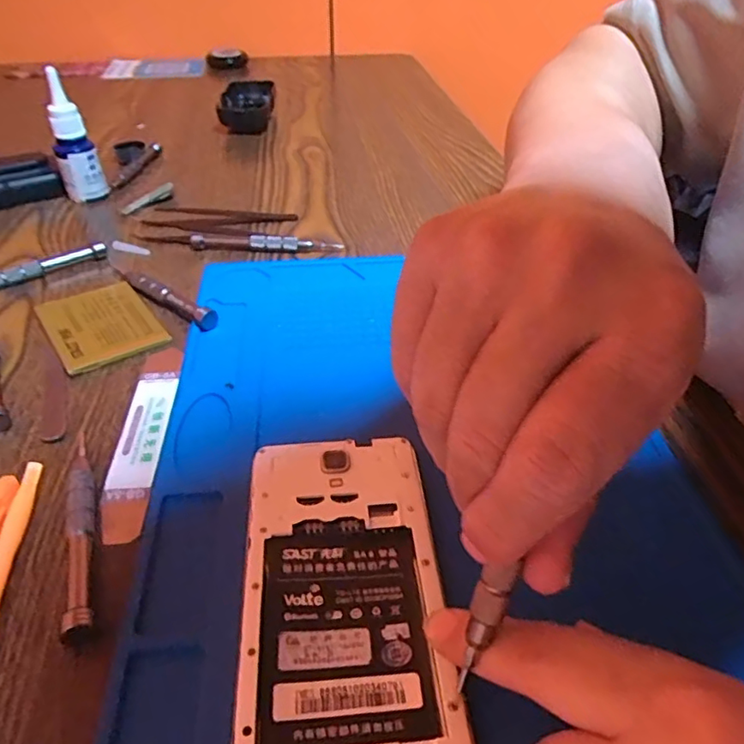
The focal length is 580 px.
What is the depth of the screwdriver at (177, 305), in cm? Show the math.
Opposite edges: (125, 277), (216, 325)
Actual size parallel to the image plane ~ 6.3 cm
Apparent size = sqrt((216 - 125)**2 + (325 - 277)**2) = 103 px
Depth = focal length * actual size / apparent size = 580 * 6.3 / 103 = 35.5 cm
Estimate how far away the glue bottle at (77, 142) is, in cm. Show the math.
Opposite edges: (45, 66), (93, 202)
Actual size parallel to the image plane ~ 11.2 cm
Apparent size = sqrt((93 - 45)**2 + (202 - 66)**2) = 144 px
Depth = focal length * actual size / apparent size = 580 * 11.2 / 144 = 45.1 cm
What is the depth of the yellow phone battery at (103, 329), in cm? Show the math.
Opposite edges: (50, 342), (149, 307)
Actual size parallel to the image plane ~ 6.1 cm
Apparent size = sqrt((149 - 50)**2 + (342 - 307)**2) = 105 px
Depth = focal length * actual size / apparent size = 580 * 6.1 / 105 = 33.7 cm
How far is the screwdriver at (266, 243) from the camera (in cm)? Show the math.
Opposite edges: (188, 240), (344, 247)
Actual size parallel to the image plane ~ 11.0 cm
Apparent size = sqrt((344 - 188)**2 + (247 - 240)**2) = 156 px
Depth = focal length * actual size / apparent size = 580 * 11.0 / 156 = 40.9 cm
